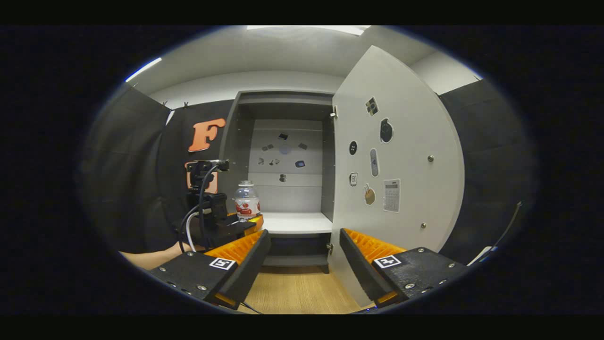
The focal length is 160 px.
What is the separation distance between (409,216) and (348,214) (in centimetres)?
20.8

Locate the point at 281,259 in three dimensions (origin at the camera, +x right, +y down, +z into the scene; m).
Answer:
(-0.089, 0.407, 0.531)

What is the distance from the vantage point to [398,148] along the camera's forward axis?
0.573 feet

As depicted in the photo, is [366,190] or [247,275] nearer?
[247,275]

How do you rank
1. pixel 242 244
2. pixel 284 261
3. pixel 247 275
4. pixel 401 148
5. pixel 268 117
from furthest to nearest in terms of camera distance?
pixel 268 117 > pixel 284 261 > pixel 401 148 > pixel 242 244 > pixel 247 275

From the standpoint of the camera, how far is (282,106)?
0.589m

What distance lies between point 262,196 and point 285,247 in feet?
1.035

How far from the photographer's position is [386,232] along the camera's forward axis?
0.624 ft

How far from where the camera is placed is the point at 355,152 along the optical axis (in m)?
0.322

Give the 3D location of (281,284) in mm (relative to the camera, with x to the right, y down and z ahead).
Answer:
(-87, 513, 451)

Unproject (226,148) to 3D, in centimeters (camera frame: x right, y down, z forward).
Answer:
(-24.7, -9.3, 43.6)

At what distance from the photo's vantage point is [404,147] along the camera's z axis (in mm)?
164

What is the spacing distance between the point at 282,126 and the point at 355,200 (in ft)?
2.084

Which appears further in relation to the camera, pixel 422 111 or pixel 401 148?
pixel 401 148

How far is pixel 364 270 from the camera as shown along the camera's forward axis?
2.83 inches

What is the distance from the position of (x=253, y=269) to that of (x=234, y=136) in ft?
1.708

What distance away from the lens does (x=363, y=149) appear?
28.3 centimetres

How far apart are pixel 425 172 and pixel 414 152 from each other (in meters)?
0.032

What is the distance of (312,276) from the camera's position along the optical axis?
20.27 inches

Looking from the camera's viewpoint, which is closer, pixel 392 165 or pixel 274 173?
pixel 392 165

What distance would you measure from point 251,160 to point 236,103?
35.6 centimetres

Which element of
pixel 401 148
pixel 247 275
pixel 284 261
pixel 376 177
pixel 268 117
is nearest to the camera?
pixel 247 275

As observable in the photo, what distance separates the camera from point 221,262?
0.223 ft
